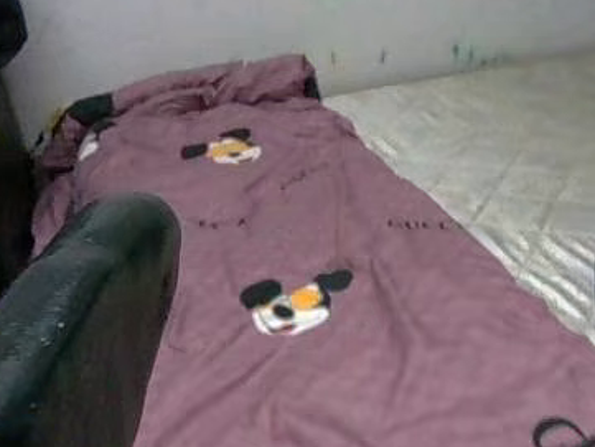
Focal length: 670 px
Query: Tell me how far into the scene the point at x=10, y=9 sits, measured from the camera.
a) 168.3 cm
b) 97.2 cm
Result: b)
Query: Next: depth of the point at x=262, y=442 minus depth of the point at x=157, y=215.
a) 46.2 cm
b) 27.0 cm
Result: a)
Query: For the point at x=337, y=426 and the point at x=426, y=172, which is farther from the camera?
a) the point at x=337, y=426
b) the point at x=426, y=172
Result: b)
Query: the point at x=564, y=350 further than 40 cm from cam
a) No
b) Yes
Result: b)
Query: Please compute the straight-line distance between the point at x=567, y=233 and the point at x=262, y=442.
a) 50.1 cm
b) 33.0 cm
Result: a)
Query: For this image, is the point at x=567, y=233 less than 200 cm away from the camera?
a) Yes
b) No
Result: a)
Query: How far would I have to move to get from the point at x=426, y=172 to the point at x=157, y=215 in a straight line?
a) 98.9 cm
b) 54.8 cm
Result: a)
